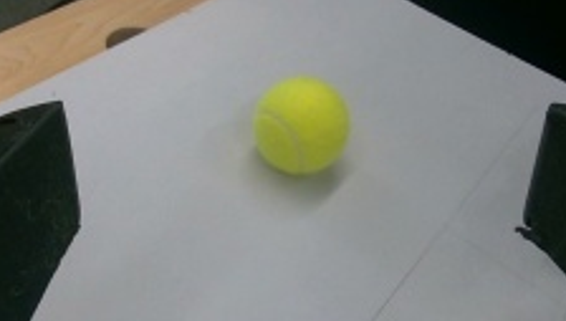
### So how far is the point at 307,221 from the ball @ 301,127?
0.064 m

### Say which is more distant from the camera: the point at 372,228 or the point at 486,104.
the point at 486,104

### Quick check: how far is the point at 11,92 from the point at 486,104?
0.404 m

